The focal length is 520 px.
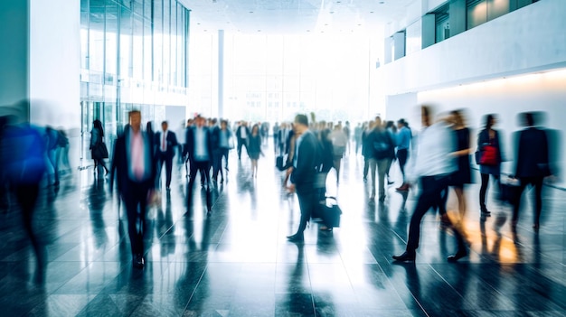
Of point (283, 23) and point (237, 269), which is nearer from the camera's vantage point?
point (237, 269)

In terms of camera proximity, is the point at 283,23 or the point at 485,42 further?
the point at 283,23

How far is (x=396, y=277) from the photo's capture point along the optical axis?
5664mm

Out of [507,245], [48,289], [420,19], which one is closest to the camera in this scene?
[48,289]

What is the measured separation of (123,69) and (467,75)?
12.6 m

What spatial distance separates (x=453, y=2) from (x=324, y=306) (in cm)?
1866

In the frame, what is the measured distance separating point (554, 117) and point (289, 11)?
1487cm

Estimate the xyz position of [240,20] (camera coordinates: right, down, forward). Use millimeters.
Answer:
(-2314, -7615, 28688)

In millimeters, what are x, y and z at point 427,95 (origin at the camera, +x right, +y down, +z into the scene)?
(6948, -3049, 25109)

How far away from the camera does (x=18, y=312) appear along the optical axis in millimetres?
4602

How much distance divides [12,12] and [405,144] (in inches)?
408

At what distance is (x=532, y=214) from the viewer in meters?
9.71

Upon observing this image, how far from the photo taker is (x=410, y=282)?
18.1ft

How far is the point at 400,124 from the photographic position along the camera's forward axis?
13844 mm

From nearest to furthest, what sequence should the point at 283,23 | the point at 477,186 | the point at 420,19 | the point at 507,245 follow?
the point at 507,245, the point at 477,186, the point at 420,19, the point at 283,23

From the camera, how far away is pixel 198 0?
24.1 metres

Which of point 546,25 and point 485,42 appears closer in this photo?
point 546,25

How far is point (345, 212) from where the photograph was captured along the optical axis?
9.73 m

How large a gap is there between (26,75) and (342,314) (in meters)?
11.4

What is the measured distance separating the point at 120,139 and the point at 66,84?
10125 millimetres

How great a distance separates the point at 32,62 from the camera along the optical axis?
1318cm

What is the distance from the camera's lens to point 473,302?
4906mm

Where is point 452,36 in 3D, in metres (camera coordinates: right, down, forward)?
(6.49, -4.67, 19.94)
